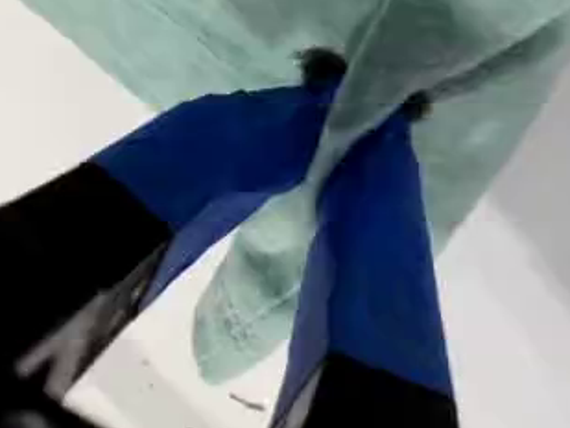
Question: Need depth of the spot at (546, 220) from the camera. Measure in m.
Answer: 0.183

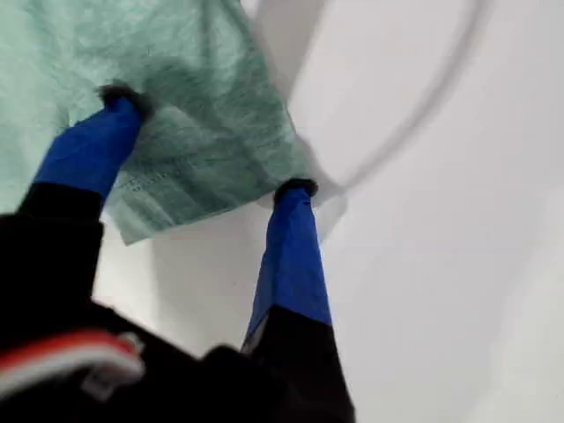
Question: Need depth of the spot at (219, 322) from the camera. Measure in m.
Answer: 0.235

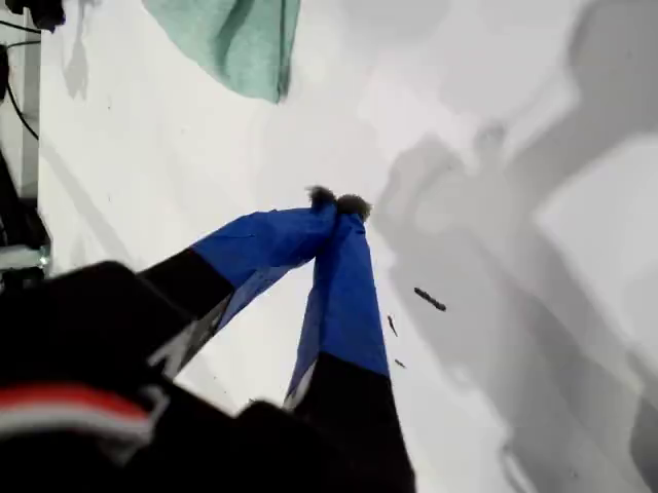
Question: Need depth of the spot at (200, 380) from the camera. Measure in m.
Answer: 0.328

